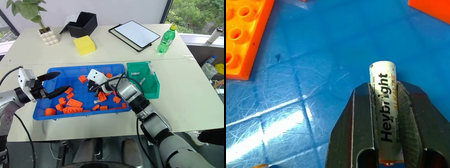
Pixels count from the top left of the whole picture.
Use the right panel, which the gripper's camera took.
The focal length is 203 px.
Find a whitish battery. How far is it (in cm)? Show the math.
Position in the image: (381, 71)
Endpoints: (381, 60), (391, 163)
Apparent size = √((391 − 381)² + (163 − 60)²) = 103 px
True size ≈ 4.8 cm
Distance from the camera = focal length × true size ÷ apparent size = 203 × 4.8 ÷ 103 = 9.5 cm
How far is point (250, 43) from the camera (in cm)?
11.9
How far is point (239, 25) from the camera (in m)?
0.124
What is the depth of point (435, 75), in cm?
11.2
